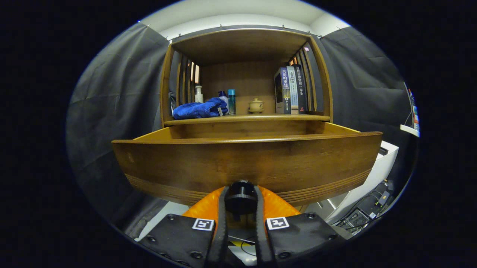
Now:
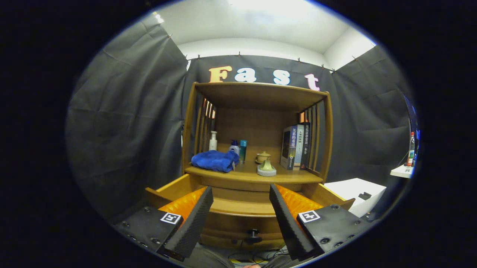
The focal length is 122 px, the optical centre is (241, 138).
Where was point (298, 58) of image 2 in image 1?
[282, 25]
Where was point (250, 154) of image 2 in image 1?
[241, 105]
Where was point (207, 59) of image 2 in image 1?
[188, 35]
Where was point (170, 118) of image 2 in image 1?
[156, 93]
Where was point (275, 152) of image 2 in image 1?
[269, 101]
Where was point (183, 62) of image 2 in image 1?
[165, 43]
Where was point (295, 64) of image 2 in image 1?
[280, 29]
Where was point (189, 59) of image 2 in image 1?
[170, 39]
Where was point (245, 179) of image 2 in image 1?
[232, 118]
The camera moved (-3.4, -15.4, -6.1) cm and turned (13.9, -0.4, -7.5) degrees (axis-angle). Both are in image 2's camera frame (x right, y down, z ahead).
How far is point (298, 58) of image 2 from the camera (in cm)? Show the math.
Match in image 1: (282, 25)
Lens distortion: too large to triangulate
Depth: about 138.3 cm
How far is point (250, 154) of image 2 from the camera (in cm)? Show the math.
Match in image 1: (241, 105)
Lens distortion: too large to triangulate
Depth: about 78.7 cm
